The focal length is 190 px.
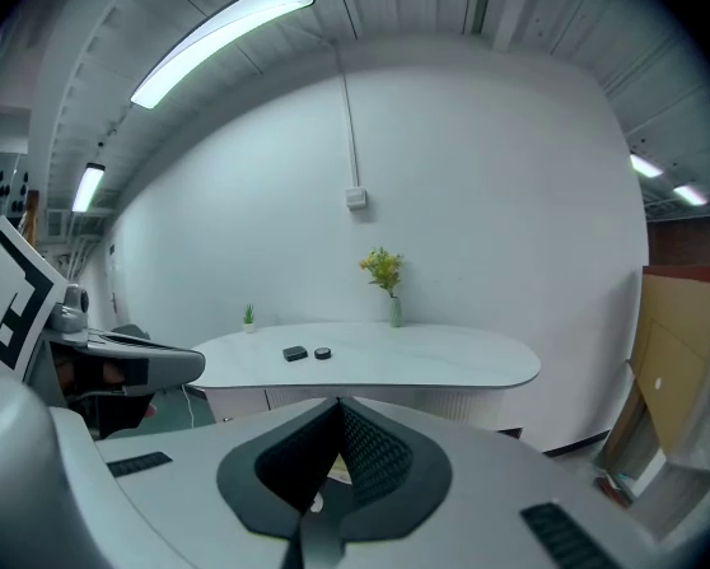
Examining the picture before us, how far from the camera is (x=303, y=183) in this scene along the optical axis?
94.6 cm

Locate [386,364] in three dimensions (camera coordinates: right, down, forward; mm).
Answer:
(86, 217, 493)

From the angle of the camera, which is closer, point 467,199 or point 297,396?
point 297,396

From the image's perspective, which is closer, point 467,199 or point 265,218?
point 467,199

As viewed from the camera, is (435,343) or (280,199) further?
(280,199)

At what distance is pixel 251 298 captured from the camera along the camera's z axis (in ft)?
3.559

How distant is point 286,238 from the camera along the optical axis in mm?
994

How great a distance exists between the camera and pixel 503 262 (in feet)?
2.493

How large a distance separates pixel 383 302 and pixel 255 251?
2.592ft

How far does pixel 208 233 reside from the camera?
3.754 ft

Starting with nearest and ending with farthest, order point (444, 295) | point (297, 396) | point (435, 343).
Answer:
point (297, 396) → point (435, 343) → point (444, 295)

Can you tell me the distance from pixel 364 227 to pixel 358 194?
153 millimetres

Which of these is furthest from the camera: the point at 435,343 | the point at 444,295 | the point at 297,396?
the point at 444,295

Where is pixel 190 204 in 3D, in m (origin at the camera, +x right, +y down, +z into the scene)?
(-1.286, -0.669, 1.186)

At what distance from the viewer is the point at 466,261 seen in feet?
2.630

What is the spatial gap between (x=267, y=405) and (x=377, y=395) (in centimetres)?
30.9

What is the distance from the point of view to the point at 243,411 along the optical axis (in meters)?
0.445

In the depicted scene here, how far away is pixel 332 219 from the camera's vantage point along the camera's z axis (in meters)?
0.926

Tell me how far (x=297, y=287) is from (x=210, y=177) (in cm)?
109.8

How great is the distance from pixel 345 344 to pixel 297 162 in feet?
3.184

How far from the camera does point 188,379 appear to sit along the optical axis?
0.118 metres

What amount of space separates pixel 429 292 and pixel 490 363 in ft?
1.442

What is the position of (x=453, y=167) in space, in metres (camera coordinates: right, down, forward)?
(0.452, -0.542, 0.776)
